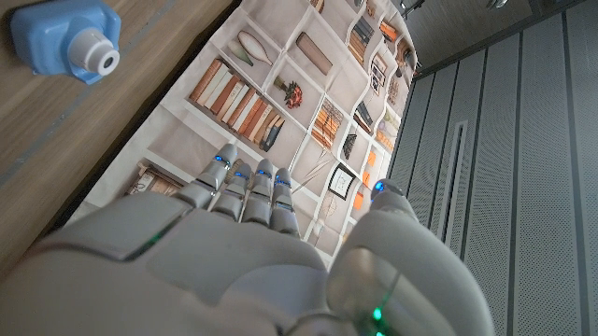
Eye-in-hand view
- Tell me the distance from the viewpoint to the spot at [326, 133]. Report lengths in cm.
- 77.3 centimeters
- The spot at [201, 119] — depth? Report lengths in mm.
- 544 millimeters
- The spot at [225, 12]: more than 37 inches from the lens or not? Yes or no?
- No
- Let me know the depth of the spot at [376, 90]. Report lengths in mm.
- 931 millimeters
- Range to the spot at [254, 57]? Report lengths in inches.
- 25.5 inches
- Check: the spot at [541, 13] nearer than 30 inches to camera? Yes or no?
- No
